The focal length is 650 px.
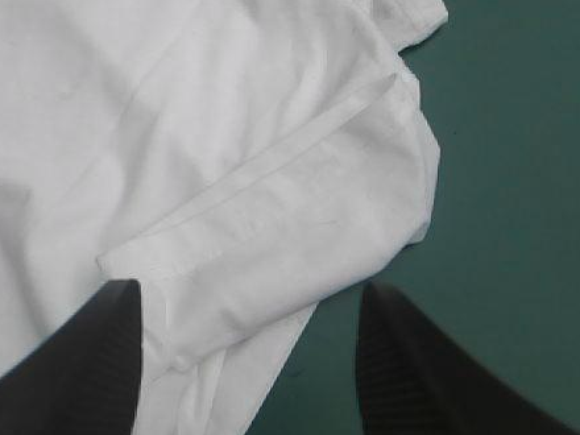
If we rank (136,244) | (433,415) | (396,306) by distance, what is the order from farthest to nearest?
(136,244)
(396,306)
(433,415)

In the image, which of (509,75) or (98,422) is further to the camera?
(509,75)

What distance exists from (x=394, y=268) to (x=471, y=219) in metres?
0.049

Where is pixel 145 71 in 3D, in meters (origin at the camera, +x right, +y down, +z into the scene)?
(-0.079, -0.080, 0.347)

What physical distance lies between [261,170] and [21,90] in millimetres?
138

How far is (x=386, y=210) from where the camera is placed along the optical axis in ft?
1.066

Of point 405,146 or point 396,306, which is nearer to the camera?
point 396,306

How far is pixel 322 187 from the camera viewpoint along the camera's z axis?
331 millimetres

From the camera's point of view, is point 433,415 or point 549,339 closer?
point 433,415

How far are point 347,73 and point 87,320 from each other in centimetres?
27.8

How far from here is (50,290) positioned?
0.312 meters

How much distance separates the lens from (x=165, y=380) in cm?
30.3

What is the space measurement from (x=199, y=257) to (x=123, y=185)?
0.191 ft

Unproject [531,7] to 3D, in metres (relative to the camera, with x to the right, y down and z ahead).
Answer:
(0.140, -0.122, 0.381)

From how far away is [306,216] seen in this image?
32.6 cm

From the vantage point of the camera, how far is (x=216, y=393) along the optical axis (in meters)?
0.315

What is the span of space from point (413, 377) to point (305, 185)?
0.789ft

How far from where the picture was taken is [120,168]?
1.101 feet

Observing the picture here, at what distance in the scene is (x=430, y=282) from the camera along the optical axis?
33.9 cm

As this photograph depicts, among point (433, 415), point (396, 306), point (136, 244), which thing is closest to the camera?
point (433, 415)

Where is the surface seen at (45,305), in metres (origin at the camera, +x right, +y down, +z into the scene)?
(-0.117, 0.042, 0.311)

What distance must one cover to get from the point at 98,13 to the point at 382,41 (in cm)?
16.1

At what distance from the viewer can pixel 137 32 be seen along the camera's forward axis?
0.353 m
